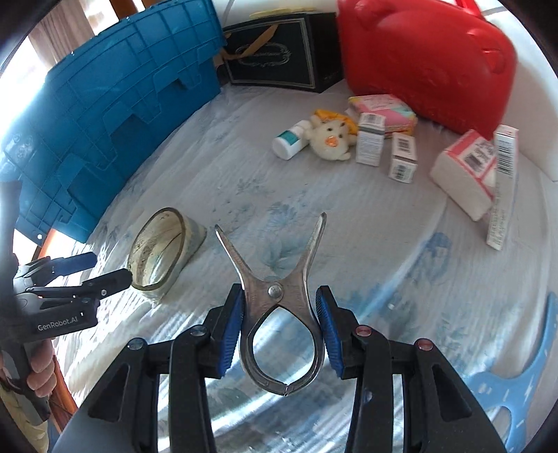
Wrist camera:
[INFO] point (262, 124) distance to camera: 323 mm
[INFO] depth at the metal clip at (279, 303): 109 mm
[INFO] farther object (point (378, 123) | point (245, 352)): point (378, 123)
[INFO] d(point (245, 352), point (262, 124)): 332 mm
